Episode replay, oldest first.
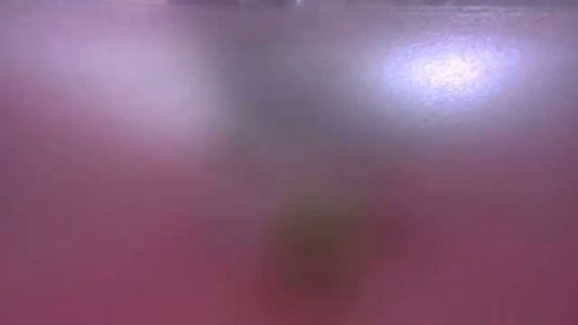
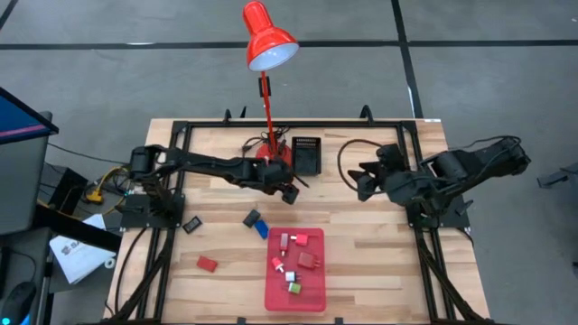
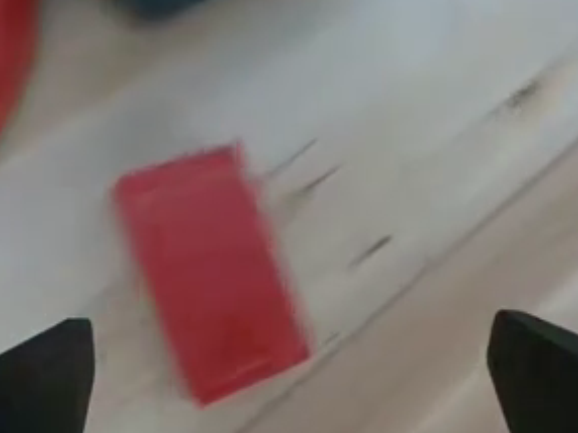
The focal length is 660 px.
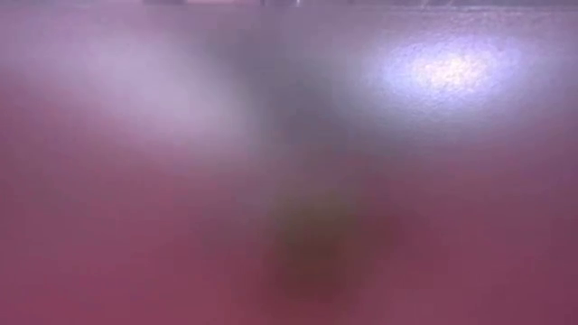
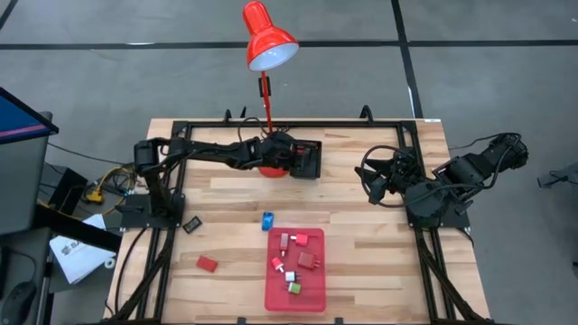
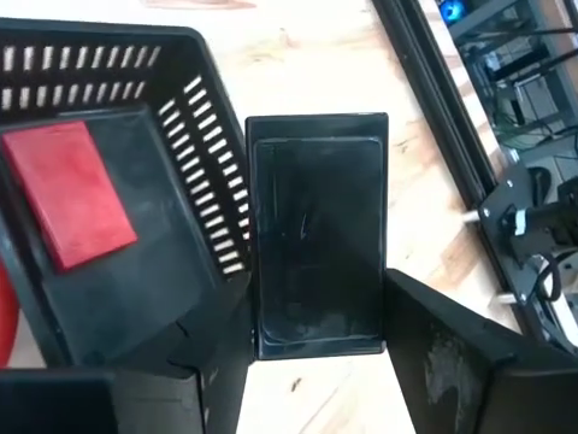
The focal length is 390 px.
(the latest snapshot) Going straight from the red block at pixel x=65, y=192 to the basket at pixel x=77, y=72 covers 5.4cm.
